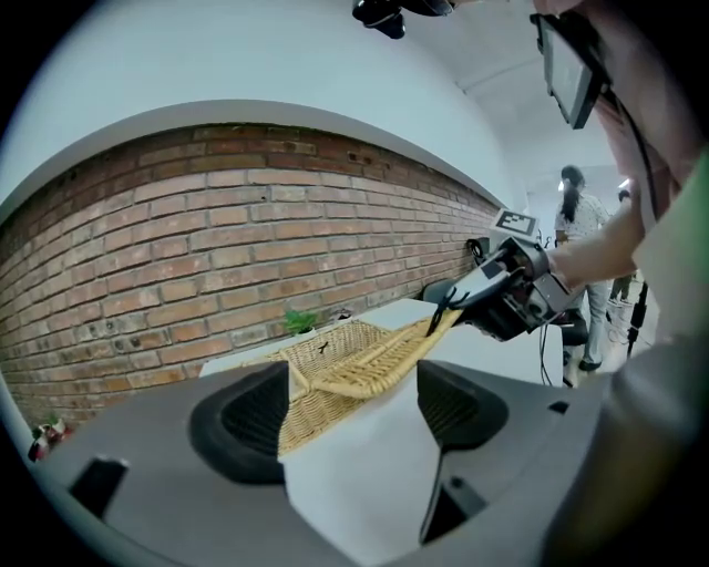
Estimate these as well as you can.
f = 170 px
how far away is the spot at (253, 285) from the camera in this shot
437 millimetres from the camera.
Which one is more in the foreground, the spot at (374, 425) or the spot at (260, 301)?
Pretty sure it's the spot at (374, 425).
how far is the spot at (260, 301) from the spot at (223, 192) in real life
roughly 338 millimetres
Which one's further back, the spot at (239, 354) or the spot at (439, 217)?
The spot at (439, 217).
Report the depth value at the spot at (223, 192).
365 millimetres from the camera.
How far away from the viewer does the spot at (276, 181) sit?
Approximately 441 millimetres.
